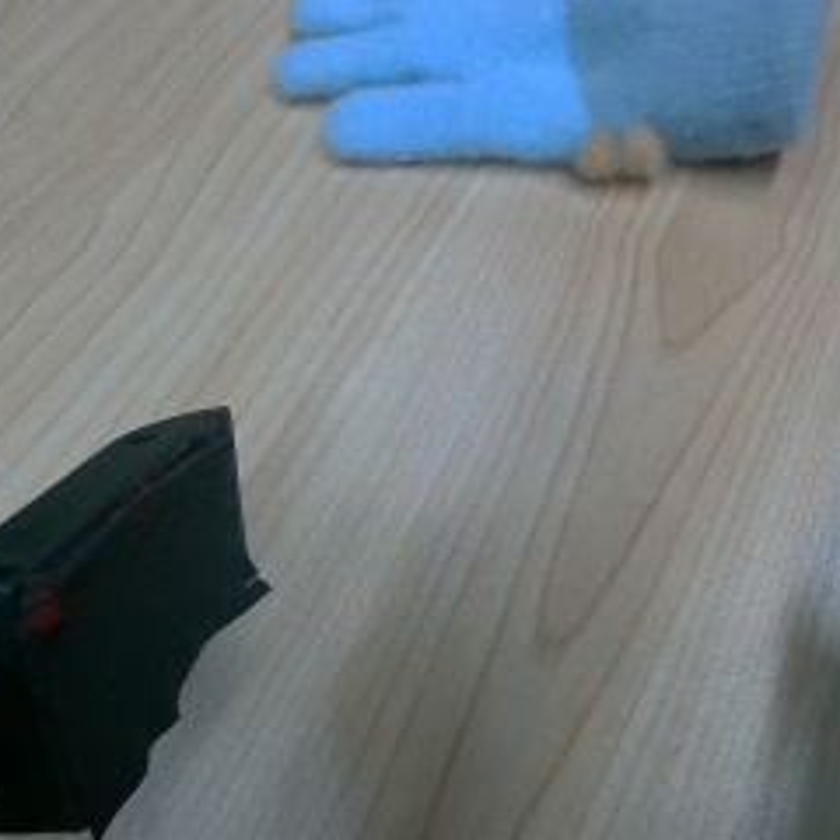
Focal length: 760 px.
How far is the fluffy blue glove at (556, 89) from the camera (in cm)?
17.4
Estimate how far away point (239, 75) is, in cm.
19.4
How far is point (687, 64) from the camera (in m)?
0.155
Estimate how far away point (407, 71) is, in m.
0.175
